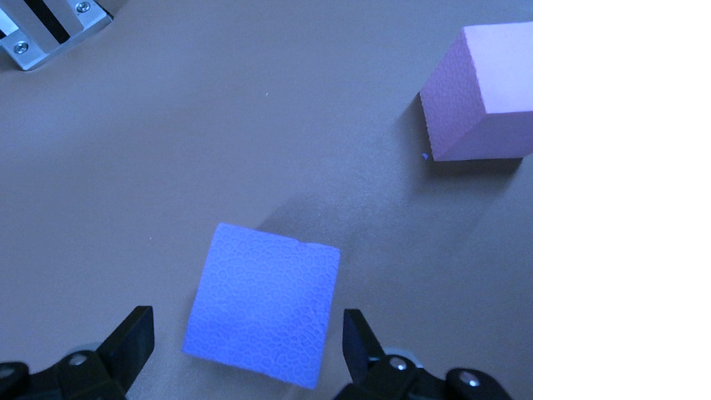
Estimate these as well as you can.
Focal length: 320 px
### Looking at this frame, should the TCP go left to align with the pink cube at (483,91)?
no

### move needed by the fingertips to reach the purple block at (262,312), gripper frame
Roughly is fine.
right by 0.01 m, then up by 0.02 m, then back by 0.02 m

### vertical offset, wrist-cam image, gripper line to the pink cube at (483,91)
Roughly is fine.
up by 0.12 m

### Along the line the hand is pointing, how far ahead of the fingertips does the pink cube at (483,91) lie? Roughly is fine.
0.02 m

